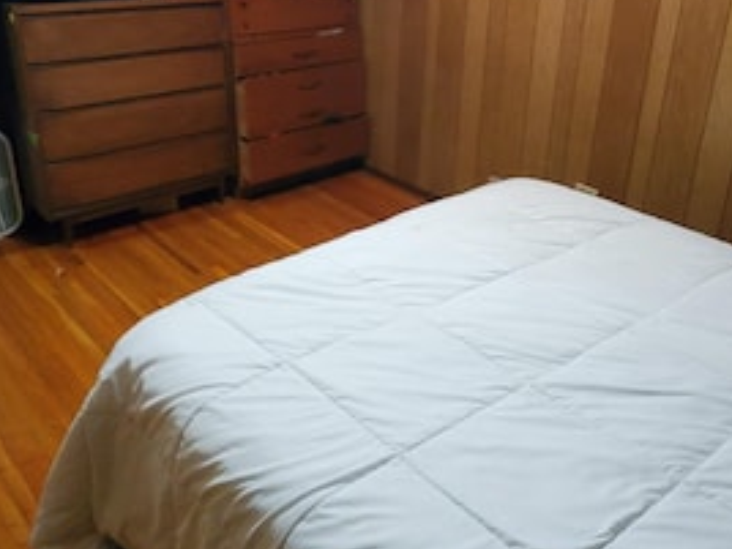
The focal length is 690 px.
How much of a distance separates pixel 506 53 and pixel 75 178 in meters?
1.87

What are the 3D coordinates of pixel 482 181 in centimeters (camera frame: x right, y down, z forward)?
(57, -46, 319)

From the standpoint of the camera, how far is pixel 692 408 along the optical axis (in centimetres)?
114

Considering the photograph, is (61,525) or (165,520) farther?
(61,525)

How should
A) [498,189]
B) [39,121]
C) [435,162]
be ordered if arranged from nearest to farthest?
[498,189] → [39,121] → [435,162]

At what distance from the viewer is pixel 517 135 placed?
294 cm

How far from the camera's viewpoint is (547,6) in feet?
8.55

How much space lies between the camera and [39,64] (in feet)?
8.57

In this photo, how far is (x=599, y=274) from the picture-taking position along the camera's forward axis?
1.53 meters

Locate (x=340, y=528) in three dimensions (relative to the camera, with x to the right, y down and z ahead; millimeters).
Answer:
(-26, 324, 973)

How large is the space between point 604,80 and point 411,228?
1.32 metres

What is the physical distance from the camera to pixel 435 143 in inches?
132

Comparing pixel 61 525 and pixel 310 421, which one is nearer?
pixel 310 421

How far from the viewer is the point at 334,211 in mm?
3339

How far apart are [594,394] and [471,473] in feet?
0.94

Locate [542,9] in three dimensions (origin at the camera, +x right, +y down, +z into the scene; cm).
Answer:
(73, -109, 263)

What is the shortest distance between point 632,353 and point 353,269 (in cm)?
60

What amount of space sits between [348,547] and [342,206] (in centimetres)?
254

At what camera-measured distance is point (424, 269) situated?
5.02ft

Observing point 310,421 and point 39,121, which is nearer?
point 310,421

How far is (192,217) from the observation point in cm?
324

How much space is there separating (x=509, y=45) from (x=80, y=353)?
2010 millimetres

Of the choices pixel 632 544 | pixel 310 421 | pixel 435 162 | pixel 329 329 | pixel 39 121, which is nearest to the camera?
pixel 632 544
